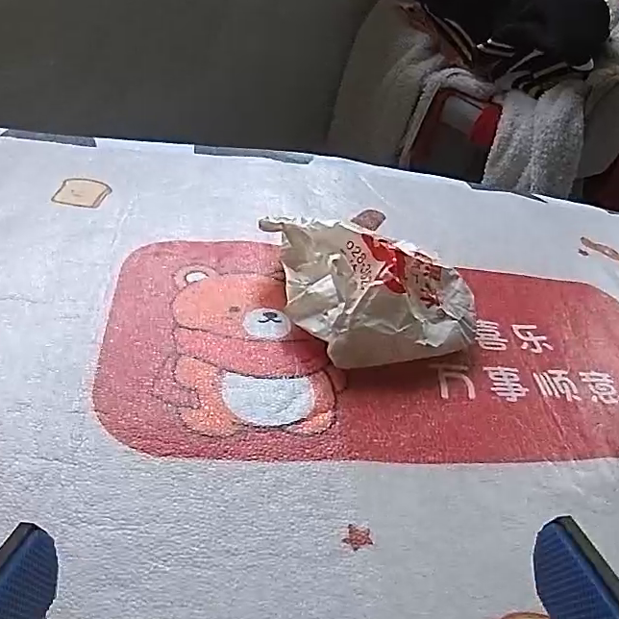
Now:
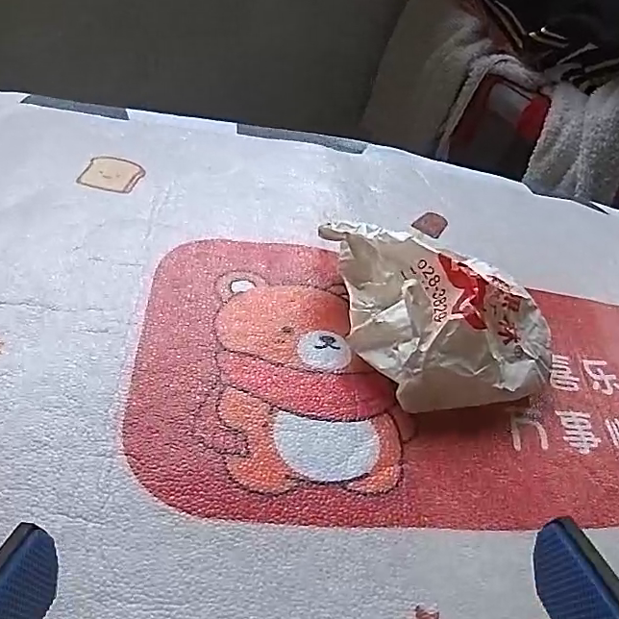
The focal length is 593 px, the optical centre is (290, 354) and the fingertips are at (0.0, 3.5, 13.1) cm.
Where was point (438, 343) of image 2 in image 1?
[361, 306]
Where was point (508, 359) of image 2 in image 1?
[431, 320]
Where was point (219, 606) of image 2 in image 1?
[174, 525]
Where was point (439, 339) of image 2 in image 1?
[362, 303]
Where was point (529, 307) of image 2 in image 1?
[450, 276]
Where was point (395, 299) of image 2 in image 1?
[324, 273]
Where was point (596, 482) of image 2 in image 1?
[524, 425]
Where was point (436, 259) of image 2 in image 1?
[361, 239]
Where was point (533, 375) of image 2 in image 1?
[457, 333]
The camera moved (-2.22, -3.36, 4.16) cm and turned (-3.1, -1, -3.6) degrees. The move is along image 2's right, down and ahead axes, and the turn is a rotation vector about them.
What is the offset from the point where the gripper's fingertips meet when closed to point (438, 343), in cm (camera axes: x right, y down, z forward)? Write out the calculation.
Same point in image 1: (361, 306)
Lens distortion: small
Corrected for the turn = (361, 306) rotated by (3.1, 1, 3.6) degrees = (376, 278)
Parallax in y = 278 - 343 = -65 px
Pixels from centre = 278 - 354 = -76 px
Depth = (focal length * move down - pixels from centre * move ahead) / parallax = (593 * (-3.36) - (-76) * 4.16) / (-65) = (-1992.48 - (-316.16)) / (-65) = -1676.32 / (-65) = 25.8 cm
Right of the camera = (x - centre x) * depth / focal length = (438 - 290) * 25.8 / 593 = 6.4 cm
Down from the camera = (y - centre y) * depth / focal length = (343 - 354) * 25.8 / 593 = -0.5 cm
From the fingertips = (right, down, depth) - fingertips = (6.4, -0.5, 25.8) - (0.0, 3.5, 13.1) = (6.4, -4.0, 12.7) cm
Between the fingers? no
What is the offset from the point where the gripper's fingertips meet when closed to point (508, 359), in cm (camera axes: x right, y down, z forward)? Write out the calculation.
Same point in image 1: (431, 320)
Lens distortion: too large to triangulate
Depth by eye ≈ 28.2 cm
Right of the camera ≈ 10.9 cm
Down from the camera ≈ 0.2 cm
From the fingertips = (right, down, depth) - fingertips = (10.9, 0.2, 28.2) - (0.0, 3.5, 13.1) = (10.9, -3.3, 15.1) cm
Between the fingers? no
